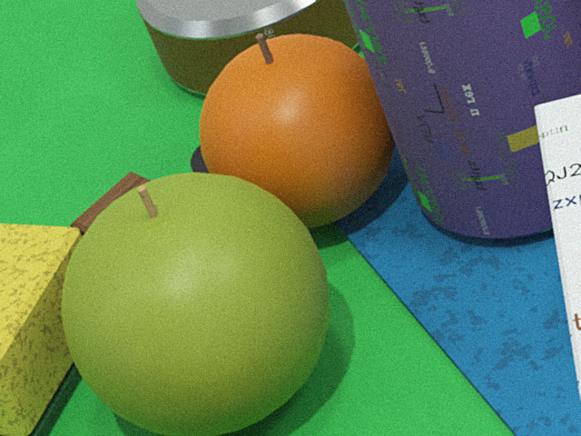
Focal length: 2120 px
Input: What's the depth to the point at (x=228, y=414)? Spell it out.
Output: Fifty-nine centimetres
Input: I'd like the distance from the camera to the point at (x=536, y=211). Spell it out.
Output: Sixty-three centimetres
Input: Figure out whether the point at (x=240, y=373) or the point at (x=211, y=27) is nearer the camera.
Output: The point at (x=240, y=373)
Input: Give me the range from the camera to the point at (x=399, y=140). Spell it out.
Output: Sixty-three centimetres
